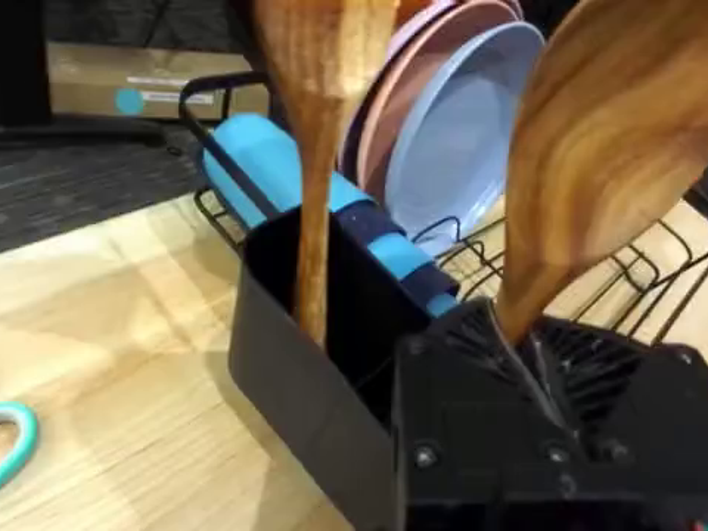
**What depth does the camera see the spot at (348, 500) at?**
239 mm

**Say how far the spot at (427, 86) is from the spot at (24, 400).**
271 mm

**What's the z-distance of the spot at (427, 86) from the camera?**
310 mm

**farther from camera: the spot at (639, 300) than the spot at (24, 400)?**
Yes

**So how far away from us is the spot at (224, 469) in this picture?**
288 mm

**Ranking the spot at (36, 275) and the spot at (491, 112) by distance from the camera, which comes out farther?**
The spot at (491, 112)

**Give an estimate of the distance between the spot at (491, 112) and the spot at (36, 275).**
325 mm

